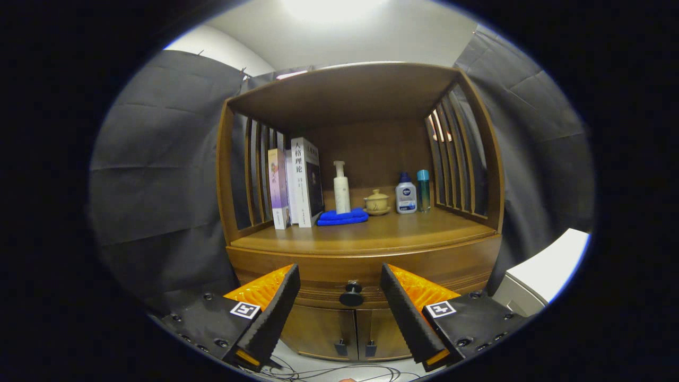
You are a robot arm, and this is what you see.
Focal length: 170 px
What's the range from the camera to the folded blue cloth at (343, 217)?
A. 17.8 inches
B. 8.3 inches
C. 3.9 inches
Answer: A. 17.8 inches
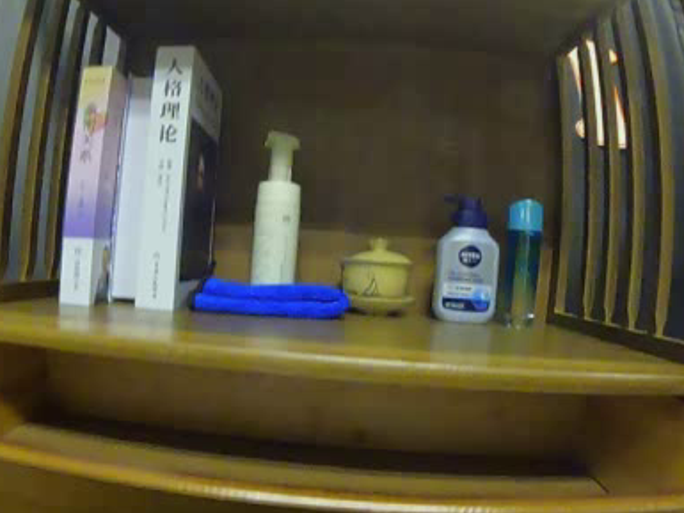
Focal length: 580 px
What's the range from the camera to point (583, 284)?
A. 22.5 inches
B. 14.9 inches
Answer: A. 22.5 inches
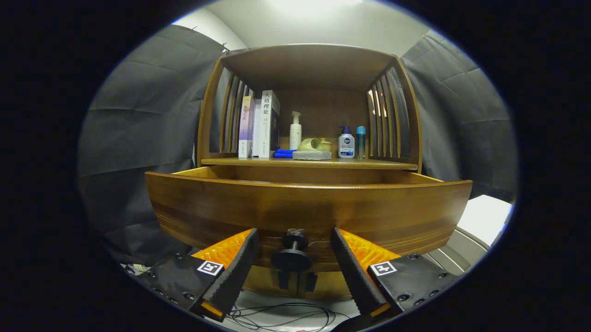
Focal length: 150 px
What's the range from the camera to the countertop stand books at (265, 125)?
A. 11.0 inches
B. 18.0 inches
Answer: B. 18.0 inches
